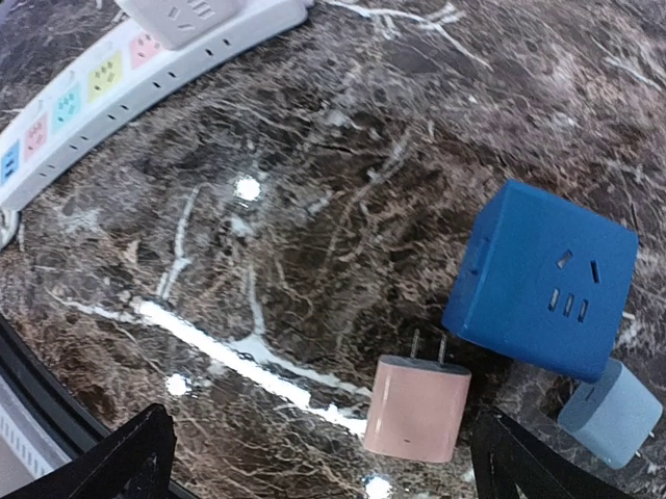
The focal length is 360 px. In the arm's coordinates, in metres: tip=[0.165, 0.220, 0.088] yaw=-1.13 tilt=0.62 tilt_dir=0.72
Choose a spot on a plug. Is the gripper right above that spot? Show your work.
Plug: at (539, 293)
Where the gripper would land: (356, 377)
Error right in the picture ≈ 0.070 m
Error up in the picture ≈ 0.038 m
Picture right, in the arm's axes = (cos(yaw), sin(yaw)) = (cos(-1.13), sin(-1.13)) = (0.427, -0.904)
Picture up, in the arm's axes = (-sin(yaw), cos(yaw)) = (0.904, 0.427)
Move = error right · picture right + error up · picture up = 0.070 · (0.427, -0.904) + 0.038 · (0.904, 0.427) = (0.064, -0.047) m
Goal = tip + move = (0.165, 0.220) + (0.064, -0.047) = (0.229, 0.173) m
Length of the move = √(0.064² + (-0.047)²) = 0.079 m
Lined up (within 0.02 m)? 0.079 ≥ 0.02, so no
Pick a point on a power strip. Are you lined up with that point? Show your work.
Power strip: at (126, 73)
Where the gripper would land: (356, 377)
Error right in the picture ≈ -0.143 m
Error up in the picture ≈ 0.185 m
Picture right, in the arm's axes = (cos(yaw), sin(yaw)) = (cos(-1.13), sin(-1.13)) = (0.427, -0.904)
Picture up, in the arm's axes = (-sin(yaw), cos(yaw)) = (0.904, 0.427)
Move = error right · picture right + error up · picture up = -0.143 · (0.427, -0.904) + 0.185 · (0.904, 0.427) = (0.106, 0.208) m
Goal = tip + move = (0.165, 0.220) + (0.106, 0.208) = (0.271, 0.428) m
Length of the move = √(0.106² + 0.208²) = 0.233 m
Lined up (within 0.02 m)? 0.233 ≥ 0.02, so no
